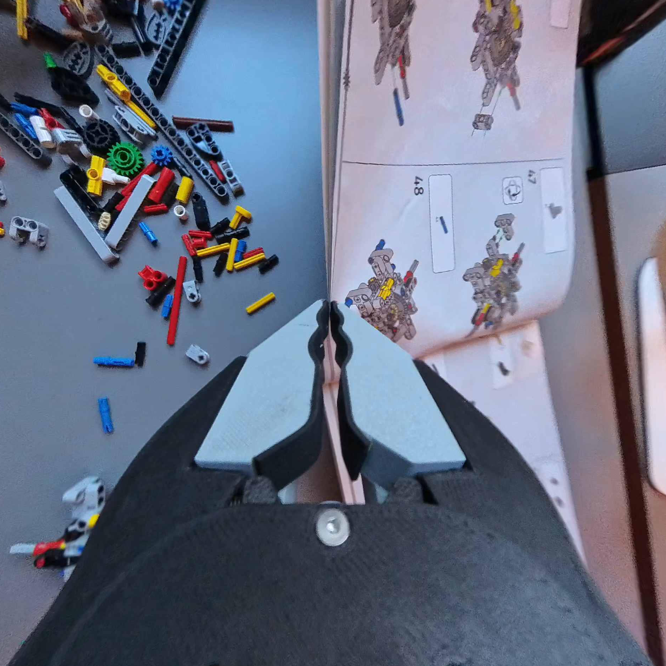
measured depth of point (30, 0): 17.9 cm
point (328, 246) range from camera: 14.7 cm
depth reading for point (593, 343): 25.1 cm
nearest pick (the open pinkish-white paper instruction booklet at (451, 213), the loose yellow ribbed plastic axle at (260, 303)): the open pinkish-white paper instruction booklet
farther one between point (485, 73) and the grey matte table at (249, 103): the grey matte table at (249, 103)
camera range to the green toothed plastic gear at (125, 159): 19.1 cm
